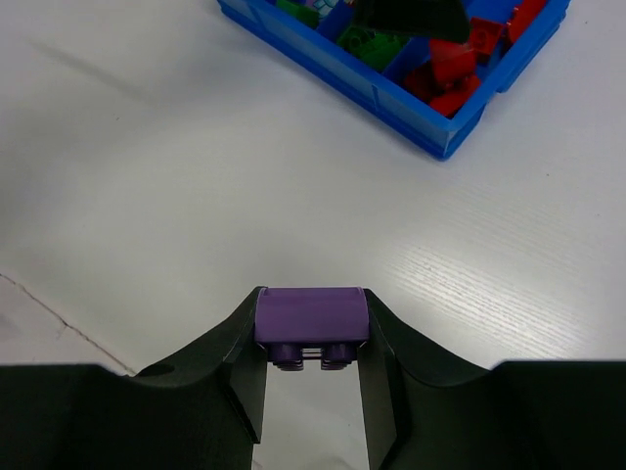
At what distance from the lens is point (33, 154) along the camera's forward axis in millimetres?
507

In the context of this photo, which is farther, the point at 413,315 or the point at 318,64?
the point at 318,64

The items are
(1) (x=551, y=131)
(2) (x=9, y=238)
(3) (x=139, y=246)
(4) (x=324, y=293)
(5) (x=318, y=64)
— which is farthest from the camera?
(2) (x=9, y=238)

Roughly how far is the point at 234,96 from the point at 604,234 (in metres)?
0.403

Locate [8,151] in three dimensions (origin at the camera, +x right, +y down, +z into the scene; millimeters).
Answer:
(-425, -121, 519)

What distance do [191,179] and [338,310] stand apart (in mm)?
375

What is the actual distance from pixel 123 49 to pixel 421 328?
19.78 inches

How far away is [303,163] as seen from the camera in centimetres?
41.4

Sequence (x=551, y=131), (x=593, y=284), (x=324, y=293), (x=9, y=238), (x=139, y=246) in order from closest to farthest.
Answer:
(x=324, y=293) → (x=593, y=284) → (x=551, y=131) → (x=139, y=246) → (x=9, y=238)

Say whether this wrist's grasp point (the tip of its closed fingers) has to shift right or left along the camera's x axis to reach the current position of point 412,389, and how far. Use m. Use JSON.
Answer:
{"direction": "right", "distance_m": 0.018}

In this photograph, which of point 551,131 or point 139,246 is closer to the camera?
point 551,131

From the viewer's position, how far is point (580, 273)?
336mm

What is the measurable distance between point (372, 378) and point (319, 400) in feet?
0.972

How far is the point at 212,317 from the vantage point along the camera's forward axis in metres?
0.412

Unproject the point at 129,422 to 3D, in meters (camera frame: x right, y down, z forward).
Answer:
(-0.021, 0.020, 0.041)

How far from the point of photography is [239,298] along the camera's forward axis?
1.339ft

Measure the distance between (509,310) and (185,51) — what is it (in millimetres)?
468

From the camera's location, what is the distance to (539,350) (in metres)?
0.335

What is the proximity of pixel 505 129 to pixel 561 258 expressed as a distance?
131 mm

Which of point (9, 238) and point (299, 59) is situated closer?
point (299, 59)

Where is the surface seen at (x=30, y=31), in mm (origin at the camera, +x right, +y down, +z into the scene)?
(-413, -296, 544)

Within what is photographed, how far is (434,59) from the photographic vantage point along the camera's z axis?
0.318 metres

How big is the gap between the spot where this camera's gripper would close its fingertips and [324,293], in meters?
0.031

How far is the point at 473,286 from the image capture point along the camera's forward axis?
355 mm

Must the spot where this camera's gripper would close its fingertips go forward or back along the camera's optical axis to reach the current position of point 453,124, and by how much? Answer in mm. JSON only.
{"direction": "forward", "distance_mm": 150}

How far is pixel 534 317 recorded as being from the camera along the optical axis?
33.9 cm

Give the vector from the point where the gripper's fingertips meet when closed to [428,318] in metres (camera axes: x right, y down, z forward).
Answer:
(0.105, 0.052, 0.211)
